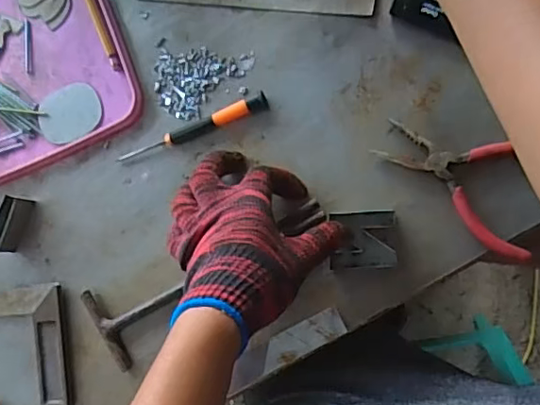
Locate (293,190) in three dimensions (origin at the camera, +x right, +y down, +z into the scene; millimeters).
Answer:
(20, -10, 479)

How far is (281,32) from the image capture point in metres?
0.497

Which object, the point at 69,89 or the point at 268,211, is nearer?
the point at 268,211

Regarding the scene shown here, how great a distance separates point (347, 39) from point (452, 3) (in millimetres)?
184

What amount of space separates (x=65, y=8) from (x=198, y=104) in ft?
0.523

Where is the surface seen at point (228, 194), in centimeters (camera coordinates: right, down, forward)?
(-3.2, -0.7, 44.1)

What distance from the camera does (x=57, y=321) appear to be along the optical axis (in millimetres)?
513

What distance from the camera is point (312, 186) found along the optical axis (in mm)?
484

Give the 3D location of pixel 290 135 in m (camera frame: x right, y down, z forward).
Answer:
(0.018, -0.058, 0.492)

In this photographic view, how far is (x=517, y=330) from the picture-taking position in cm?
115.5

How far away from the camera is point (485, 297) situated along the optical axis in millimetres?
1173

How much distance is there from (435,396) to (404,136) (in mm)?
221

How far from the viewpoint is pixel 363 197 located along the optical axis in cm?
47.7

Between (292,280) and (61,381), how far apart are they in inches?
9.98

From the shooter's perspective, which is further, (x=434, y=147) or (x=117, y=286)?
(x=117, y=286)

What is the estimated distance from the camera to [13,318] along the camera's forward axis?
20.79 inches

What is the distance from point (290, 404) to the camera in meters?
0.497

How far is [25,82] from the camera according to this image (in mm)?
536

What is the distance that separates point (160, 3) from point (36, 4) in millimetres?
120

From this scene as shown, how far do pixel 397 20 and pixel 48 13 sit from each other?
1.054ft

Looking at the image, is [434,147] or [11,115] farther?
[11,115]
